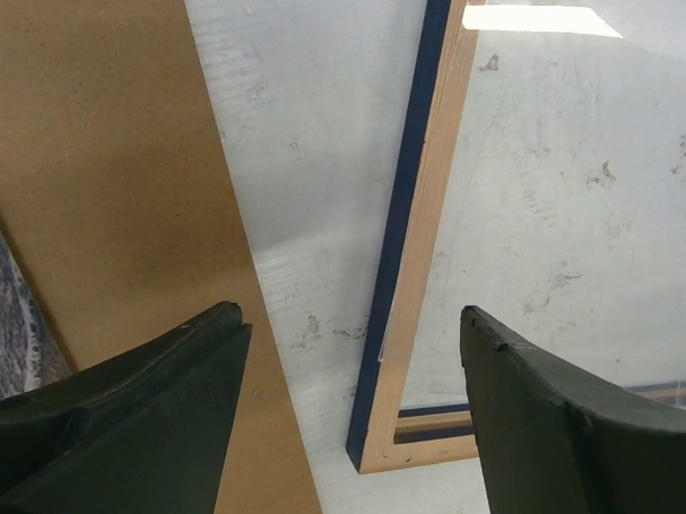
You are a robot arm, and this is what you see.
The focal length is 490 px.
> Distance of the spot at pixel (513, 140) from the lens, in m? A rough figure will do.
Approximately 0.23 m.
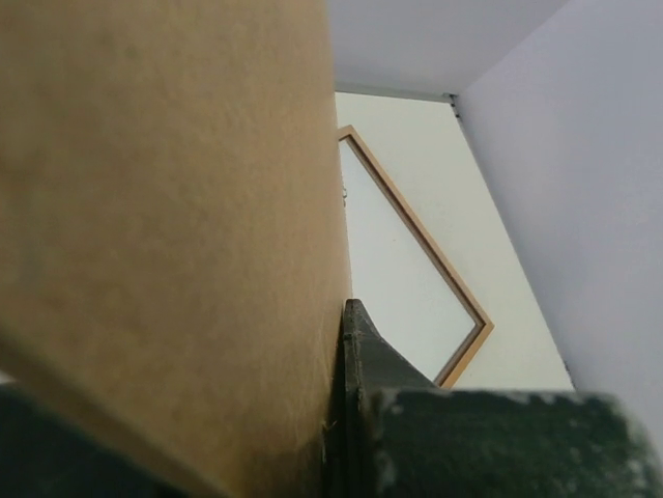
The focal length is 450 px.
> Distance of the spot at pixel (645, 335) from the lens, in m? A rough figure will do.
Approximately 0.80 m.
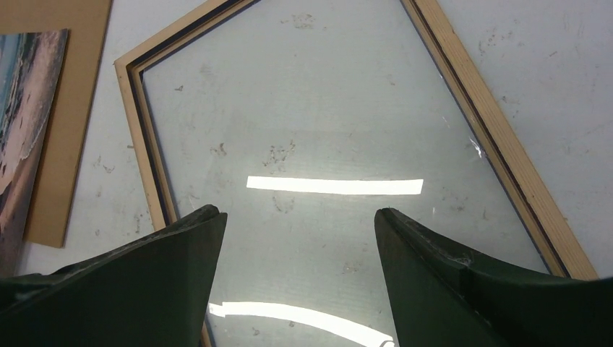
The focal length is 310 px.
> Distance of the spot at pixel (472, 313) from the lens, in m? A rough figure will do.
Approximately 0.06 m.
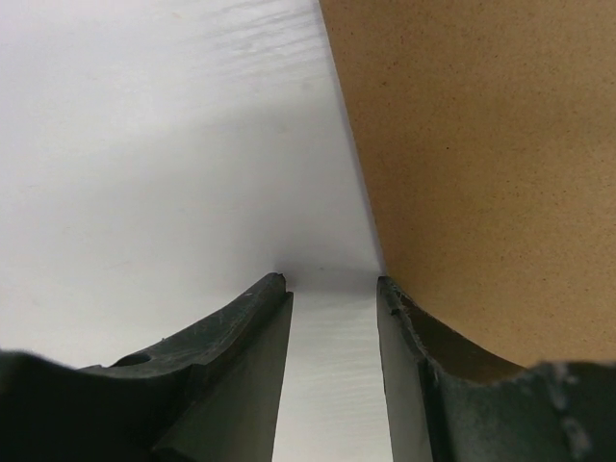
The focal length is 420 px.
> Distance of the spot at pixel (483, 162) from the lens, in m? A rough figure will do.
Approximately 0.12 m.
